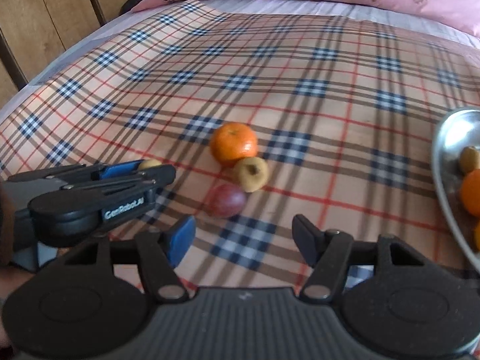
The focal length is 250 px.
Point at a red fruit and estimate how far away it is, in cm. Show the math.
Pixel: (227, 200)
Edges: (209, 193), (243, 208)
Size in the image = √((243 − 209)² + (208 − 193)²) = 37 px
Real size ≈ 2.9 cm
Distance = focal length × real size ÷ size in the image = 250 × 2.9 ÷ 37 = 19.6 cm
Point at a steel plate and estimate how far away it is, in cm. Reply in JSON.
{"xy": [451, 135], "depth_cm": 18.0}
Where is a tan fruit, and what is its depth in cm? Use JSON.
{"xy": [250, 173], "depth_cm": 19.4}
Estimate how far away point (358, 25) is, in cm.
39.5
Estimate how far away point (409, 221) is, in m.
0.158
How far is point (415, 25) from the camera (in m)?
0.436
